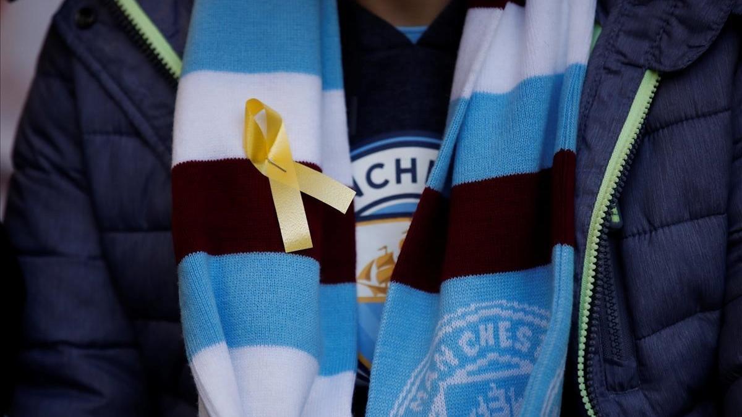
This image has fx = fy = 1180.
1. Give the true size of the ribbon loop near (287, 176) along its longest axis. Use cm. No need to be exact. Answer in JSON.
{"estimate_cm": 9}
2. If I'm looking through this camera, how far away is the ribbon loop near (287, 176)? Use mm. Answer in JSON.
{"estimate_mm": 687}
